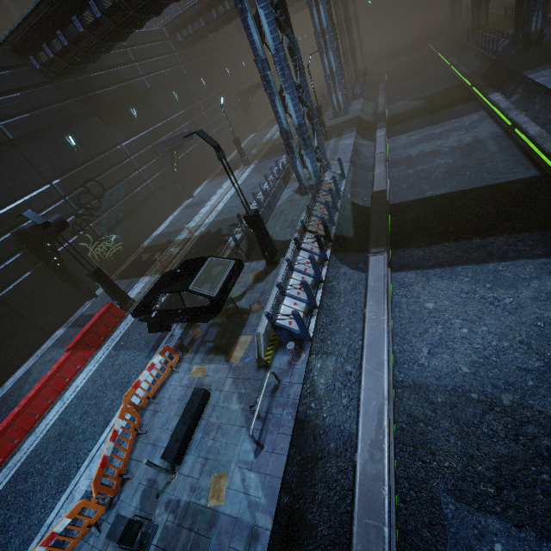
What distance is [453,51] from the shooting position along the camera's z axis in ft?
105

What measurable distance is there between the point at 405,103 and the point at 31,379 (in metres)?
33.0

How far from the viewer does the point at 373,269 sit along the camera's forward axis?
9.84 metres

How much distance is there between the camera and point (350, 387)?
25.0 ft

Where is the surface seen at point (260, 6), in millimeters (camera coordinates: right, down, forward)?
(-586, -10460, 10711)

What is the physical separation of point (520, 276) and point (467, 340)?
113 inches

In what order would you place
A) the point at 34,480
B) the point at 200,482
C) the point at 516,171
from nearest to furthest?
the point at 200,482
the point at 34,480
the point at 516,171

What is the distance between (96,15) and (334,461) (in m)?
19.4

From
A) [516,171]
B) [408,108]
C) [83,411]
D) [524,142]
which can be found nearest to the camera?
[83,411]

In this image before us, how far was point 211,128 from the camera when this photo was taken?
28.9 m

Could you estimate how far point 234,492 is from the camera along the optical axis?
5887 millimetres

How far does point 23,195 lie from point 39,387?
10442 millimetres

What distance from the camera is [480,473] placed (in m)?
5.48

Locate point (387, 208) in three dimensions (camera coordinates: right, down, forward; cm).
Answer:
(540, -321, 1325)

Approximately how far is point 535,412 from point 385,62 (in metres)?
54.9

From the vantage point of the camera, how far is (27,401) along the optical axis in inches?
387

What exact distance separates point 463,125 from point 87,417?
24391 millimetres

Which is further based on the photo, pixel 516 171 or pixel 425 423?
pixel 516 171

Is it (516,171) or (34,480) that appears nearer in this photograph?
(34,480)

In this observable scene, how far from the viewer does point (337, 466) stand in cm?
632

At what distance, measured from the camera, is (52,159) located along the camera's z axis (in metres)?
15.7

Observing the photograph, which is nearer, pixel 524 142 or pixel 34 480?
pixel 34 480

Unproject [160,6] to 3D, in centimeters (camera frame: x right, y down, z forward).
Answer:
(-537, -1258, 1288)
